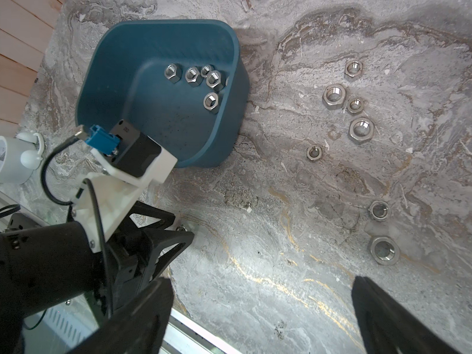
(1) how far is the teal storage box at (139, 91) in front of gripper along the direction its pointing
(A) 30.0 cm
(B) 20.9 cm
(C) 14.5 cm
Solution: A
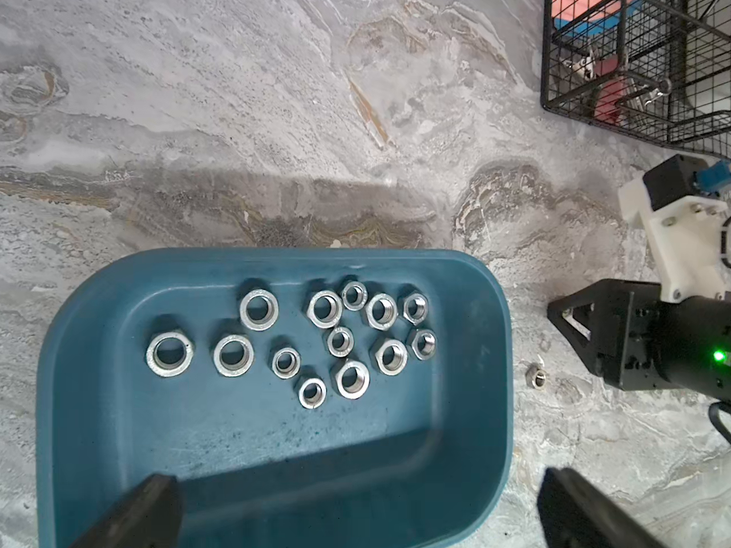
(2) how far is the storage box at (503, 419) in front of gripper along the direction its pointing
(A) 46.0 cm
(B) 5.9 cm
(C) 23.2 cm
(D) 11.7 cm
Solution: D
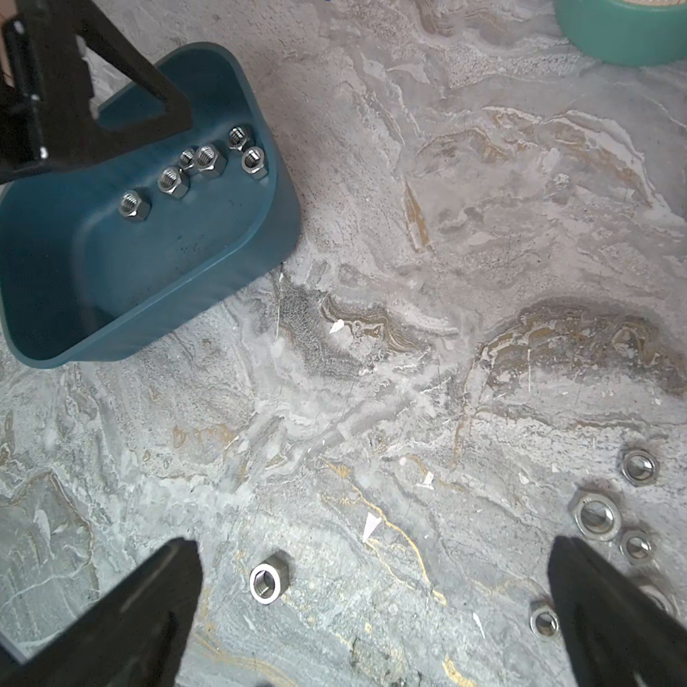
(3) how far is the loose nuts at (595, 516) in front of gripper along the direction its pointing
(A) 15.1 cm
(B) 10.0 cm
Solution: B
